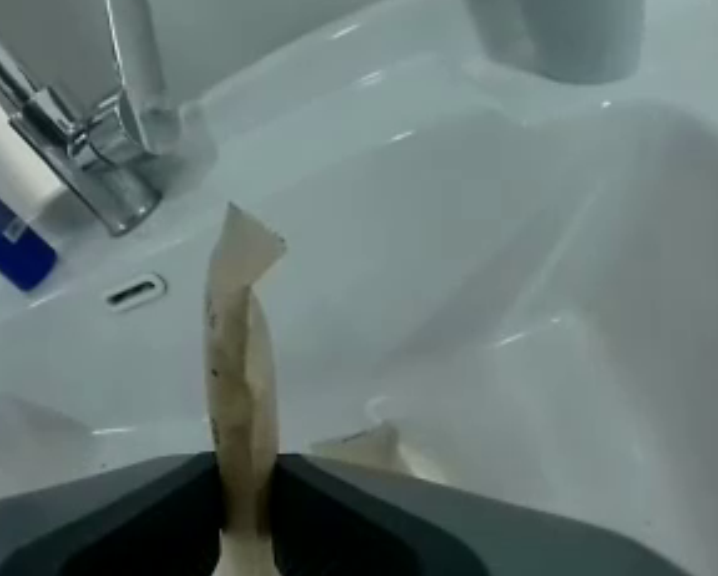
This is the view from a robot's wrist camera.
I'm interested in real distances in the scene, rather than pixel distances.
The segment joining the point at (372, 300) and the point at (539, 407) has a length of 113mm.
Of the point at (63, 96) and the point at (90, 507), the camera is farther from the point at (63, 96).
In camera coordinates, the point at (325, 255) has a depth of 196mm.
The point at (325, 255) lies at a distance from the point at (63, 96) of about 180mm.
